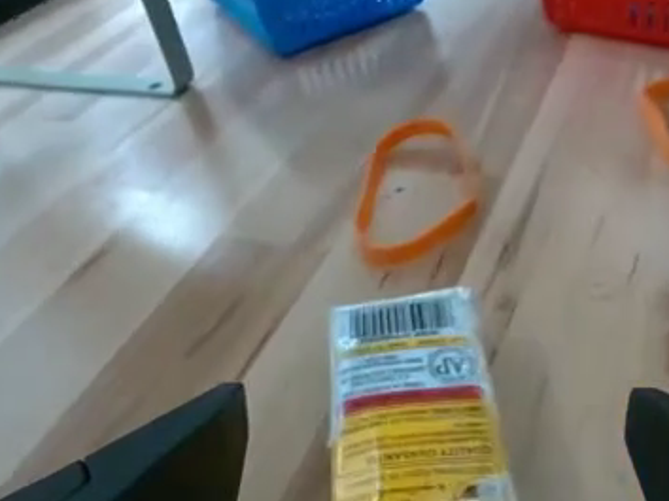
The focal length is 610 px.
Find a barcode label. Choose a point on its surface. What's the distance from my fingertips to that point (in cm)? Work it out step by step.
Where the fingertips would meet: pixel (436, 425), depth ≈ 11.0 cm
Barcode label: pixel (403, 318), depth ≈ 14.9 cm
Forward = object depth − fingertip depth = 14.9 − 11.0 = 3.9 cm
Right of the fingertips ≈ -0.4 cm
Down from the fingertips ≈ -1.9 cm
Distance = √(forward² + right² + down²) = √(3.9² + (-0.4)² + (-1.9)²) = 4.4 cm
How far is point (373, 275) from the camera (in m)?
0.185
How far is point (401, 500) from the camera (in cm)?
11.6
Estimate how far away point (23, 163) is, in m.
0.277
